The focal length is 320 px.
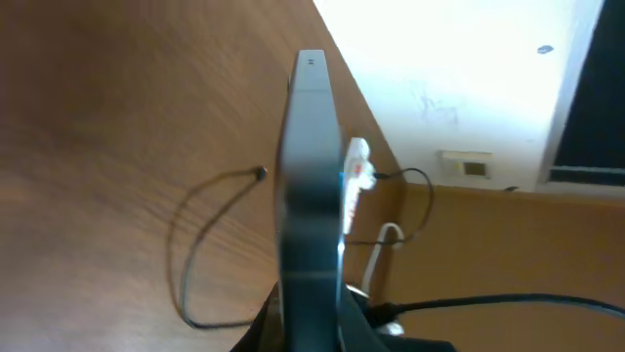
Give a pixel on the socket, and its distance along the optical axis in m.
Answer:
(358, 170), 0.634 m

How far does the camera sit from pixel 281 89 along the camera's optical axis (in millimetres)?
478

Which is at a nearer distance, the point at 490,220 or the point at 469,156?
the point at 469,156

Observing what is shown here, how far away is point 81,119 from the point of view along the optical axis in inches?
10.29

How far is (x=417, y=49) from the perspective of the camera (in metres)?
0.556

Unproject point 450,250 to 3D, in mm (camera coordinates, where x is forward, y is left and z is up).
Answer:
(935, -406, -220)

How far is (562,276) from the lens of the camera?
0.770 m

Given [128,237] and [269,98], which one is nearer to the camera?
[128,237]

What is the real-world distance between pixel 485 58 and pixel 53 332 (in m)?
0.660

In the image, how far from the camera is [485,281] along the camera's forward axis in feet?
2.785

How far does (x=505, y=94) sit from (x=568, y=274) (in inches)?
19.86

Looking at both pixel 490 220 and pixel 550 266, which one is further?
pixel 490 220

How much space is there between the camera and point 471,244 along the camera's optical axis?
91.3cm

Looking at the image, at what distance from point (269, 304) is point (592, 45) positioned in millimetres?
642

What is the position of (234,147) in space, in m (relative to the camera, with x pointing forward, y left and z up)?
(0.408, 0.101, 0.038)

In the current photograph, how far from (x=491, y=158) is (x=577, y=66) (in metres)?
0.322

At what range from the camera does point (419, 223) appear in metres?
1.014

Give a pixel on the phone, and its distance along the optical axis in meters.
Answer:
(312,176), 0.050 meters

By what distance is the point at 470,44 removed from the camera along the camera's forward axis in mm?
515
